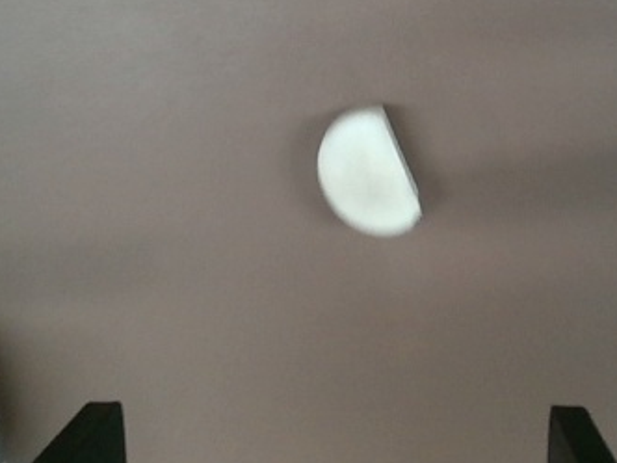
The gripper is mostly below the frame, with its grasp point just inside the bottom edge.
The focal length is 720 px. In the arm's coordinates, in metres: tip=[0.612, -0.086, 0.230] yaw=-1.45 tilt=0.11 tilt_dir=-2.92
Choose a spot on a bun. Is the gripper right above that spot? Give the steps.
Bun: pixel (368, 173)
Going straight down, the gripper lands at: (356, 222)
Offset right in the image ~ 0.007 m
Offset up in the image ~ 0.024 m
Image right, in the arm's axes = (cos(yaw), sin(yaw)) = (cos(-1.45), sin(-1.45)) = (0.121, -0.993)
Image up, in the arm's axes = (-sin(yaw), cos(yaw)) = (0.993, 0.121)
Move = offset right * image right + offset up * image up = 0.007 * (0.121, -0.993) + 0.024 * (0.993, 0.121) = (0.025, -0.004) m
Goal = tip + move = (0.612, -0.086) + (0.025, -0.004) = (0.637, -0.090) m
Length of the move = sqrt(0.025**2 + (-0.004)**2) = 0.025 m
Lined up (within 0.02 m)? 0.025 >= 0.02, so no
